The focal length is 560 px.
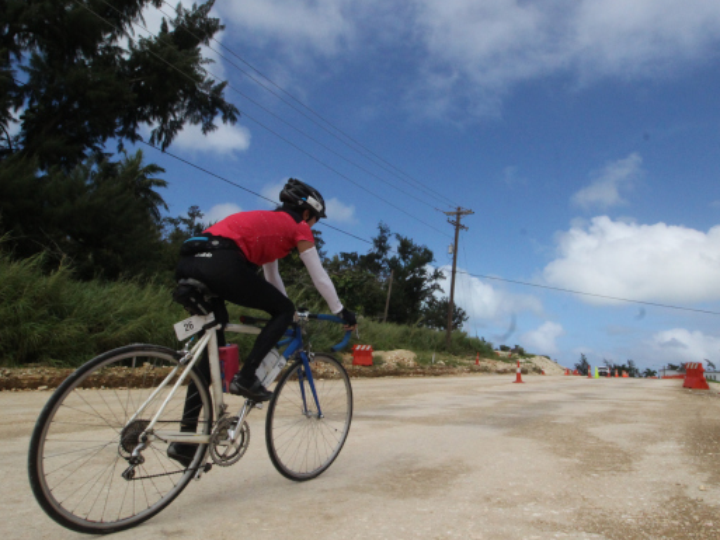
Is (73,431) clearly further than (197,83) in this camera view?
No

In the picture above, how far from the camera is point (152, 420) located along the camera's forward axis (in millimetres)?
2856

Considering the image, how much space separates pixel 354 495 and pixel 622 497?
1690 mm

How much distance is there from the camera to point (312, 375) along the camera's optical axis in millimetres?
3951

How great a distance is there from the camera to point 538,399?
401 inches

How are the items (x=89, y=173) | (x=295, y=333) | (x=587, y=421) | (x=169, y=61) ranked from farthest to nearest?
(x=169, y=61), (x=89, y=173), (x=587, y=421), (x=295, y=333)

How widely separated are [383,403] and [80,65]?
17.6m

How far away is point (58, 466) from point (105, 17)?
876 inches

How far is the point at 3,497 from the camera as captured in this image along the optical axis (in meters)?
3.20

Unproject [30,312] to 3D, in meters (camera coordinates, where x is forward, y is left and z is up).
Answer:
(10.47, 5.76, -0.74)

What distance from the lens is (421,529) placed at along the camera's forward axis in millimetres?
2768

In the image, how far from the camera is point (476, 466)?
4.17 m

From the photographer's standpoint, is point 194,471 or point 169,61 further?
point 169,61

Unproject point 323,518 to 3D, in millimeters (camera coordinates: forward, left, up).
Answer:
(2933, 180, -1287)

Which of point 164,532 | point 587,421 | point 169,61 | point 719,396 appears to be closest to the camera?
point 164,532

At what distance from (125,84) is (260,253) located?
63.9ft

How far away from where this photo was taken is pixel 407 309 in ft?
159

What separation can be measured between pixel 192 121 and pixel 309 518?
22763mm

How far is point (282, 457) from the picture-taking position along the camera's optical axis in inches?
142

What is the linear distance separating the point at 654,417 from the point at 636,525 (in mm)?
5377

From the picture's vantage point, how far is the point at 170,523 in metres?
2.86

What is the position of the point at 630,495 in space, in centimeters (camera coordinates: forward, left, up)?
(344, -173, -145)

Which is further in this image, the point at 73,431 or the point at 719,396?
the point at 719,396
